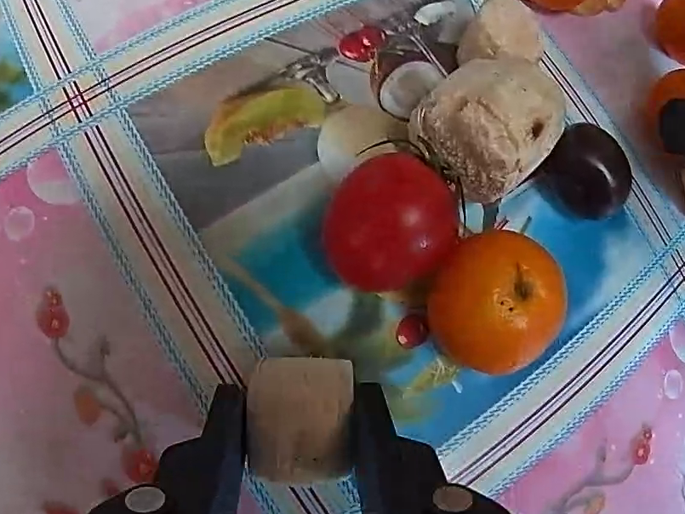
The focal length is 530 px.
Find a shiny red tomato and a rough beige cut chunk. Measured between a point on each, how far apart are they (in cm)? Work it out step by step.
Shiny red tomato: pixel (391, 222), depth ~ 11.6 cm
Rough beige cut chunk: pixel (490, 122), depth ~ 11.6 cm
Offset in the image plane ~ 3.5 cm
Depth offset = 11.6 - 11.6 = 0.0 cm
Total distance = sqrt(offset in the image plane**2 + depth offset**2) = sqrt(3.5**2 + 0.0**2) = 3.5 cm
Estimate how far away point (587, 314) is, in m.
0.141
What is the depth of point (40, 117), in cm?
14.1
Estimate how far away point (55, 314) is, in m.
0.129
